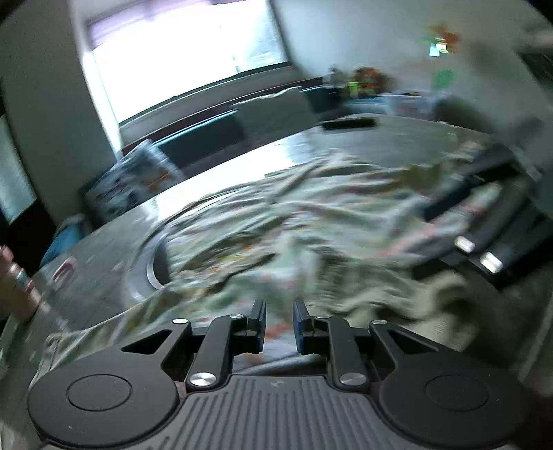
Input: Compare the depth of the spot at pixel (x=146, y=102) and the spot at pixel (x=440, y=389); which is closer to the camera?
Output: spot at pixel (x=440, y=389)
Input: Give me the range from the camera to the spot at pixel (x=199, y=57). Use metres. Round it. Number only.
Output: 2.1
Input: Find the distance between the spot at pixel (x=170, y=107) and the camera. Use metres. Round it. Number only.
Output: 2.1
Input: Using depth, how far is the spot at pixel (x=440, y=389) from the spot at pixel (x=122, y=160), in metres? Round it. Number only.
Output: 1.9
Input: How much distance separates the camera from the spot at pixel (x=122, y=160), in metres? Round it. Number only.
Output: 1.5
Input: I'd like to know which is nearer the camera: the spot at pixel (x=102, y=205) or the spot at pixel (x=135, y=142).
Output: spot at pixel (x=102, y=205)
Input: need distance the spot at pixel (x=199, y=57) to the spot at pixel (x=170, y=107)
Use metres. Round it. Number only.
Output: 0.7
